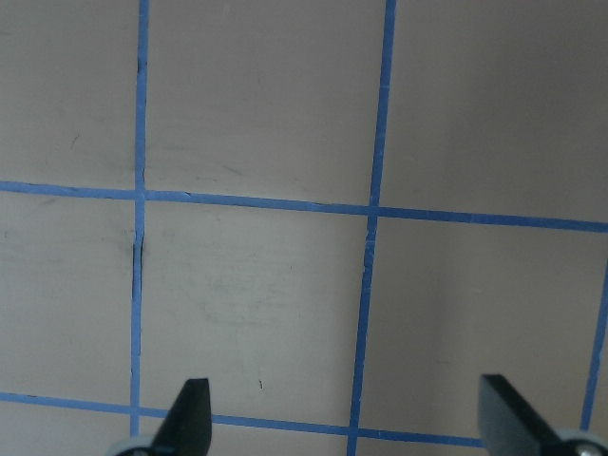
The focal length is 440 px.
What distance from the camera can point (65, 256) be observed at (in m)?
0.465

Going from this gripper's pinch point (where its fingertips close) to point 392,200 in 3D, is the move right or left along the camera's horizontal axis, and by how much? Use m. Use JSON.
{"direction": "right", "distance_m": 0.073}

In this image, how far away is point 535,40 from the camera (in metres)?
0.413

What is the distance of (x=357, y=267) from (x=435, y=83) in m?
0.196

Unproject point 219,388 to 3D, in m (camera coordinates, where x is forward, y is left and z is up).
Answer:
(0.474, 0.095, -0.173)

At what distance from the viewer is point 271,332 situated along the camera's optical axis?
46.3 cm

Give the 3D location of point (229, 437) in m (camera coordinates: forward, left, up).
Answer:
(0.480, 0.086, -0.230)

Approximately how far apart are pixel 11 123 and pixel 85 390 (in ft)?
0.968

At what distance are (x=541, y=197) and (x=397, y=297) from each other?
17.2 centimetres

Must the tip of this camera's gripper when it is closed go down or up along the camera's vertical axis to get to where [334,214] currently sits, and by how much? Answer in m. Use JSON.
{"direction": "up", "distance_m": 0.072}

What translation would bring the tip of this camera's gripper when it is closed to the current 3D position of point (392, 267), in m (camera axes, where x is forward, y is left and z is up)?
(0.287, -0.074, 0.018)

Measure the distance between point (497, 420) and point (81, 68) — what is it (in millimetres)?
473

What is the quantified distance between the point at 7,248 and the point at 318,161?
34.5cm

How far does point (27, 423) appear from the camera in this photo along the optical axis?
492 mm

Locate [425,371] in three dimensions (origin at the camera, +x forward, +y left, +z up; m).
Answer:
(0.459, -0.122, -0.151)

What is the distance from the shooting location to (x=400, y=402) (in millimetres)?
464

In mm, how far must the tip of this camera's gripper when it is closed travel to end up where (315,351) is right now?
311

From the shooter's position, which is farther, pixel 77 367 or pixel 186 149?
pixel 77 367

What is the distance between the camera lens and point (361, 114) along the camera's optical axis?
1.412 ft

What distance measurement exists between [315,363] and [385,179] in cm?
20.6

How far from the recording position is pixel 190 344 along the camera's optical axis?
46.9 cm

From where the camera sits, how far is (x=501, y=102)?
0.422 meters

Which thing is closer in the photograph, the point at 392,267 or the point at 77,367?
the point at 392,267

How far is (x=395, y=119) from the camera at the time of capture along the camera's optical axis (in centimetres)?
42.9
